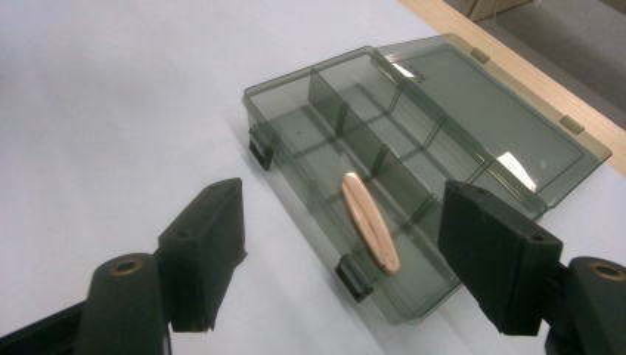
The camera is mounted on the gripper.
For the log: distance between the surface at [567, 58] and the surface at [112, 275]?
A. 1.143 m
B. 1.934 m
B.
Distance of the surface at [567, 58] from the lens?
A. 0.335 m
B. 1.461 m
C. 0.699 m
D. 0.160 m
B.
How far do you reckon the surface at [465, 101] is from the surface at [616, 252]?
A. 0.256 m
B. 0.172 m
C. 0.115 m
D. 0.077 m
B.
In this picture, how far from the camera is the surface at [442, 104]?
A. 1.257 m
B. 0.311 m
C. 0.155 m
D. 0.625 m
B.
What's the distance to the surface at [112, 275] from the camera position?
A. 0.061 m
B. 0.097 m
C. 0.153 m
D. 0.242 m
A.
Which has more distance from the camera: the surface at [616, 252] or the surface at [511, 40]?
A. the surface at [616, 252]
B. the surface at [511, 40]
B.
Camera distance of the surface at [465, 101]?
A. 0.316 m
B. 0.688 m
A.
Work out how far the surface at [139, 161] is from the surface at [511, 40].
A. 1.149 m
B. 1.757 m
B.
